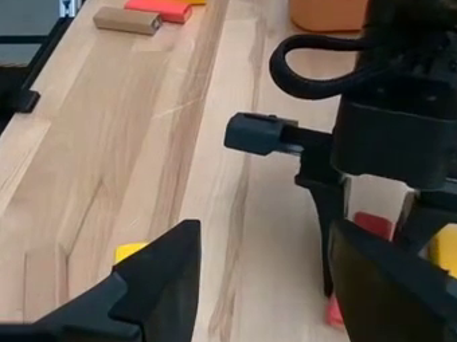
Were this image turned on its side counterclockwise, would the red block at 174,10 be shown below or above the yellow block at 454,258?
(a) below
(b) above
(a) below
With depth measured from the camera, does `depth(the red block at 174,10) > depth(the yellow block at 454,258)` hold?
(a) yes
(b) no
(a) yes
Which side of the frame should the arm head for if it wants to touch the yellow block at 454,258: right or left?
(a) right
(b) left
(a) right
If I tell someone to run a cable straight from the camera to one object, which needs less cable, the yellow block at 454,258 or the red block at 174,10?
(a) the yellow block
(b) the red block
(a) the yellow block
